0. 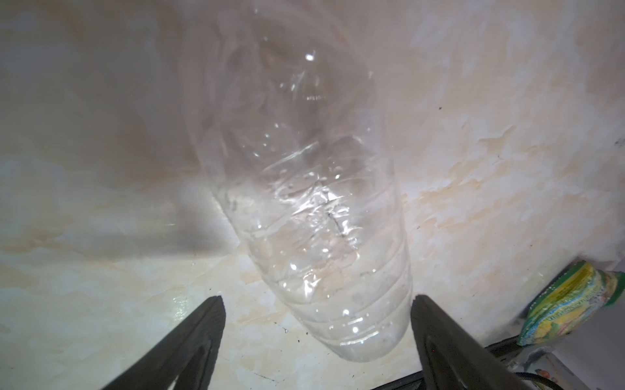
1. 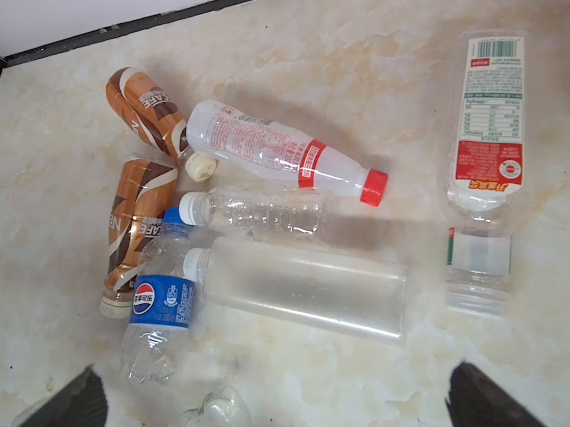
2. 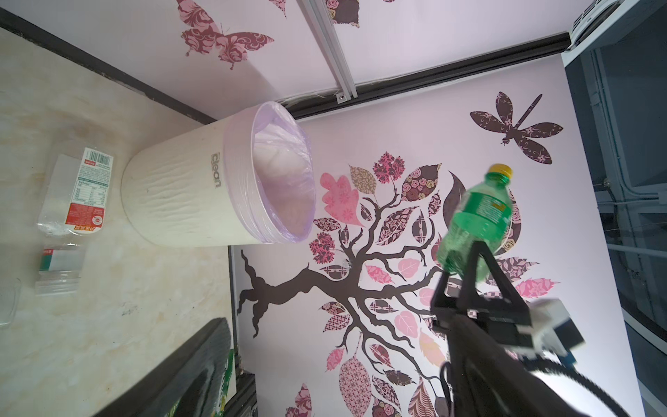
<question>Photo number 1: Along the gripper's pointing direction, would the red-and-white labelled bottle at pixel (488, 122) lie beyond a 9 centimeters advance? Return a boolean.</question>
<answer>True</answer>
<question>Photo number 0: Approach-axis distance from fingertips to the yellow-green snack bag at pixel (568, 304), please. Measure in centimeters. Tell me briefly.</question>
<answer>11.9 centimeters forward.</answer>
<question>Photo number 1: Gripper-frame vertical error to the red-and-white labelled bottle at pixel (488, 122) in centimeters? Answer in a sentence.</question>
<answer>That's 0.7 centimeters up, gripper frame.</answer>
